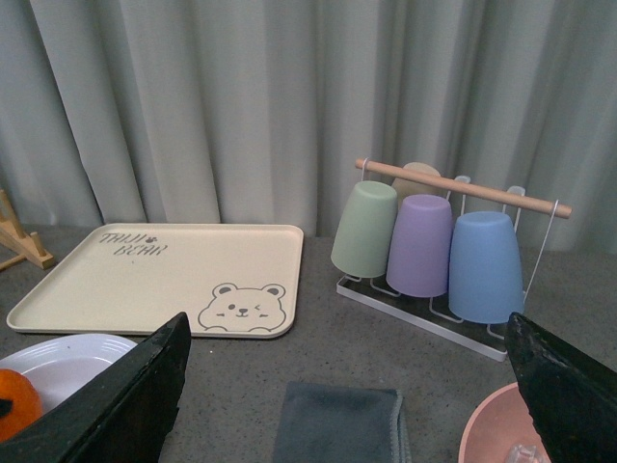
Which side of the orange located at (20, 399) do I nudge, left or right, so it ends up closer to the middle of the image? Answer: Left
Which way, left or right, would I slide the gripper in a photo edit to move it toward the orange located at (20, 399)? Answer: Left
